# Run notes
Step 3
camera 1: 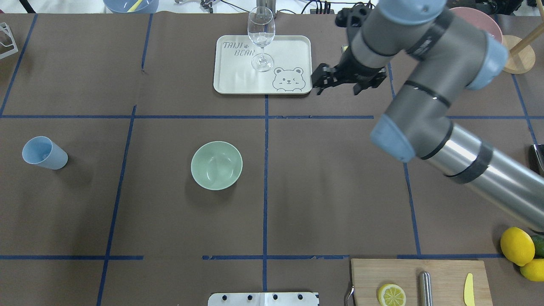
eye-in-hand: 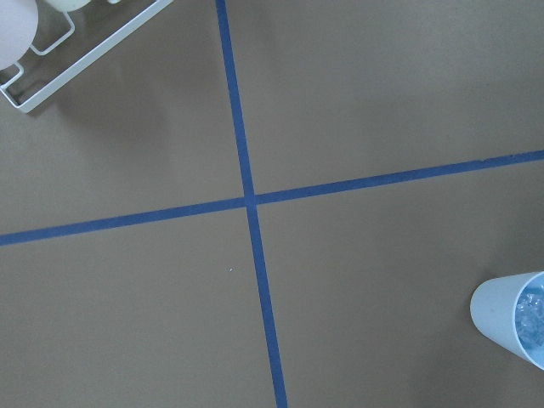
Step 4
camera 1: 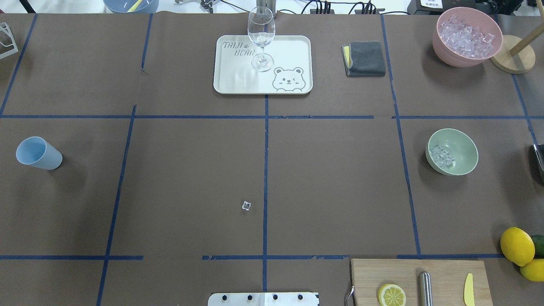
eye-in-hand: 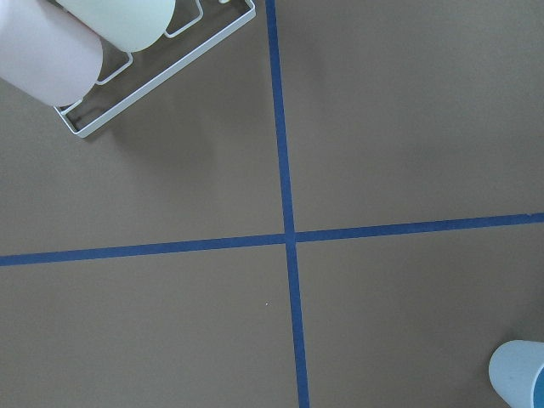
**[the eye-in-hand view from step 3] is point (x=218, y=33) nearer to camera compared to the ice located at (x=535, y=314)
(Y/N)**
N.

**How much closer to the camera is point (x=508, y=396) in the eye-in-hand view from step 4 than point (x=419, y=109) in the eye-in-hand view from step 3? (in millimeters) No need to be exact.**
68 millimeters.

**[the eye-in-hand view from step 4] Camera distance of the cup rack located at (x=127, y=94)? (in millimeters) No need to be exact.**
413 millimeters.

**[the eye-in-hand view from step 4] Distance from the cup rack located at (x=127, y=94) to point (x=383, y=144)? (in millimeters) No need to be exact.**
269 millimeters.

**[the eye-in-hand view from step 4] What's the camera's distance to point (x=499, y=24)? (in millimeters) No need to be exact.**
408 millimeters.

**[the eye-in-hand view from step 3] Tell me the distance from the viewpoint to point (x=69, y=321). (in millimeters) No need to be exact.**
367 millimeters.

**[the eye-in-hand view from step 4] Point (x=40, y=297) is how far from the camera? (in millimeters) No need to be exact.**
394 millimeters.

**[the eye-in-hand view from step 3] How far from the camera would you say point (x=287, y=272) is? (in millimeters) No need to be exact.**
378 millimeters.

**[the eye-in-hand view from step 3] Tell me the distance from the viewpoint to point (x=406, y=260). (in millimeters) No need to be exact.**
382 millimeters.

